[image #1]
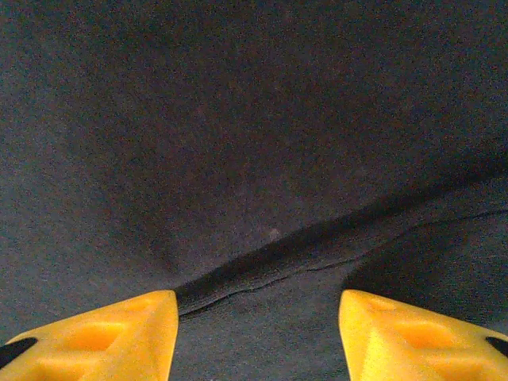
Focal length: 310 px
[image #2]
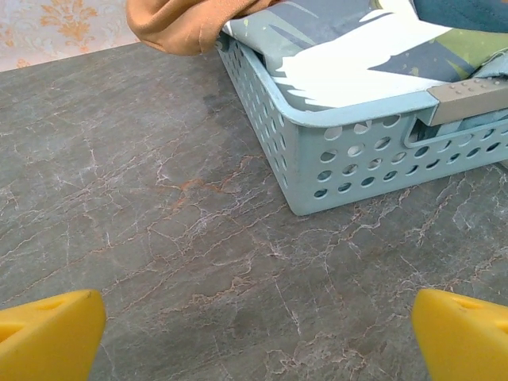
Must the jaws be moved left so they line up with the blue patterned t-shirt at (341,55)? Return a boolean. false
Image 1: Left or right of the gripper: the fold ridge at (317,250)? right
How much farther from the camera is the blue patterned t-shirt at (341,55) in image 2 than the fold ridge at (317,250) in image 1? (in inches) 2.3 inches
